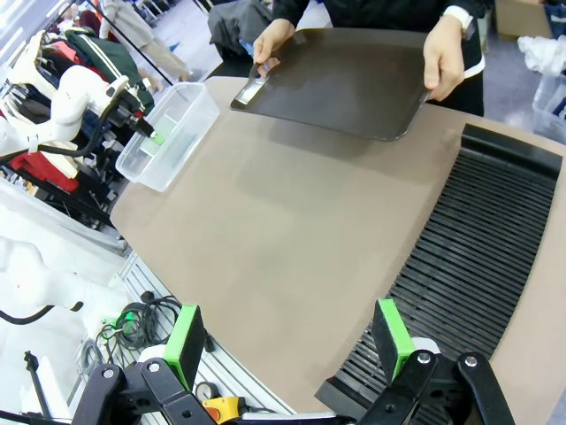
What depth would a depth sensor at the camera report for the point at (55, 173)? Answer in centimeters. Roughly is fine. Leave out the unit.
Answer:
174
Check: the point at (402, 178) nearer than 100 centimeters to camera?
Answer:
yes
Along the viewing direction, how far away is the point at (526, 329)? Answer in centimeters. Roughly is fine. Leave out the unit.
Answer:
32
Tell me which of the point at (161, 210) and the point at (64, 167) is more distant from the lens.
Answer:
point at (64, 167)
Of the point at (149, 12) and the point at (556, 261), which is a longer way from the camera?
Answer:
point at (149, 12)
